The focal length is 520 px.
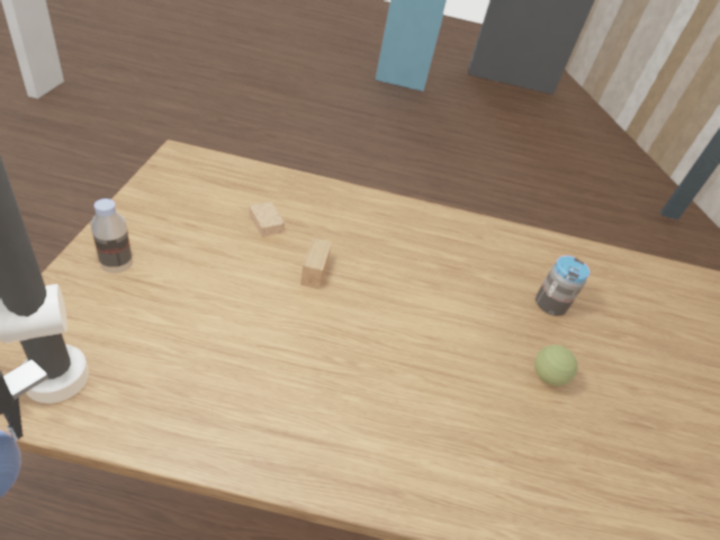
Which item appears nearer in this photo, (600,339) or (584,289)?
(600,339)

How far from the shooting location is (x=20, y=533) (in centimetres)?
121.6

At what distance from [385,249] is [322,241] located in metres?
0.159

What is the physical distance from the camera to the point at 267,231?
1056 mm

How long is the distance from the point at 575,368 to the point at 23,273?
810 millimetres

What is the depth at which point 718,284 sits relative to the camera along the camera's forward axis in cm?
120.9

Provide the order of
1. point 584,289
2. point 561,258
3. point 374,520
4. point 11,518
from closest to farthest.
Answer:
point 374,520 < point 561,258 < point 584,289 < point 11,518

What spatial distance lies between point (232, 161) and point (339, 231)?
1.111 ft

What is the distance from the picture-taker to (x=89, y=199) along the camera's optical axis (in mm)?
2109

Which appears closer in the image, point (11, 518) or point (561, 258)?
point (561, 258)

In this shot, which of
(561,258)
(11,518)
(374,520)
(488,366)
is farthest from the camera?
(11,518)

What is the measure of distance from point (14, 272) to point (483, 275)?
823 mm

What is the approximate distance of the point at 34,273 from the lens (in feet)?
1.992

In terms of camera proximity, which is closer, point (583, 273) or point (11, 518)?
point (583, 273)

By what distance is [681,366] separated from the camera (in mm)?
993

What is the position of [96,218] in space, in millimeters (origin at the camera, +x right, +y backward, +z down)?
(-437, -860, -85)

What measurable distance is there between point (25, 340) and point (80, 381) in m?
0.111

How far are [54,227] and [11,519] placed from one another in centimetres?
109.5

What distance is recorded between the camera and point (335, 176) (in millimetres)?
2536

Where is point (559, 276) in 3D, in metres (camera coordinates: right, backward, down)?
(0.377, -0.980, 0.012)

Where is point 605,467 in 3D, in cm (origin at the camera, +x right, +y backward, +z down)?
(38.1, -80.5, 30.6)

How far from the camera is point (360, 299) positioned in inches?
38.54

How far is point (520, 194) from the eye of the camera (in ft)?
8.866
